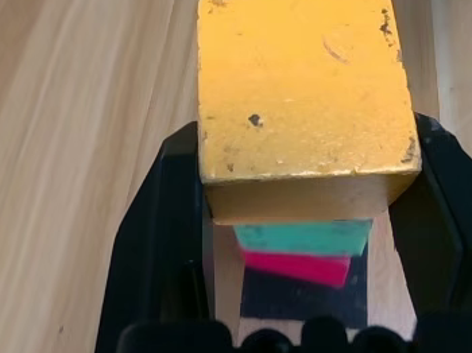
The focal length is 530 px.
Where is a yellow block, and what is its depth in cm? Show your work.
Pixel: (309, 139)
Opposite edges: (199, 106), (410, 98)
Apparent size = √((410 - 199)² + (106 - 98)²) = 211 px
Actual size ≈ 3.8 cm
Distance from the camera = focal length × actual size / apparent size = 530 × 3.8 / 211 = 9.5 cm
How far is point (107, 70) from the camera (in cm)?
27.7
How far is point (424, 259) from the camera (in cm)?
9.5
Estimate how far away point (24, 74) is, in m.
0.282
